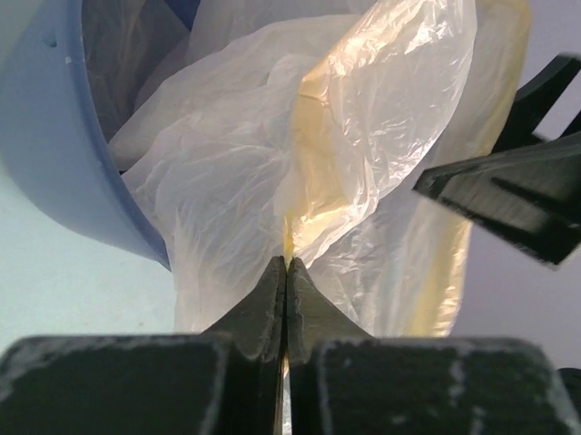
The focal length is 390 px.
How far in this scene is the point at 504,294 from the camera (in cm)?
73.9

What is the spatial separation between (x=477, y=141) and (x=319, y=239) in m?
0.158

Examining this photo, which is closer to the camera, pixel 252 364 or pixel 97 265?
pixel 252 364

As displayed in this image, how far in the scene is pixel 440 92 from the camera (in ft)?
0.608

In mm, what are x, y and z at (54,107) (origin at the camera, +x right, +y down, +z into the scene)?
(-101, -47, 167)

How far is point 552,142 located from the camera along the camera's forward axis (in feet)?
0.616

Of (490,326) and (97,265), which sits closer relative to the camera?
(97,265)

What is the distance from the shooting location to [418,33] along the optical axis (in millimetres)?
173

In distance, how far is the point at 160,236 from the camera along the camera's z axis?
0.560 feet

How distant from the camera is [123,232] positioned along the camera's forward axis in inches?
6.92

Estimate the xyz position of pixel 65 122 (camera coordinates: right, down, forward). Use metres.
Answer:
(-0.093, -0.039, 0.161)

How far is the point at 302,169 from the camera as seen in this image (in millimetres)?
158

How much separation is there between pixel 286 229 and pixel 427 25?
112 mm

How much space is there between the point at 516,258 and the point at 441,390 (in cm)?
78.8

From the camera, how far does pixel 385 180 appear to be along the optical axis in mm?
173

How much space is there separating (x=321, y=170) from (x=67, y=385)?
0.134 metres

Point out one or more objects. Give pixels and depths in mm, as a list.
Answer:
- bin wall [49,154]: 204 mm
- bag [312,154]: 158 mm

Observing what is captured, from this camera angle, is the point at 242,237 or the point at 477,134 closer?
the point at 242,237
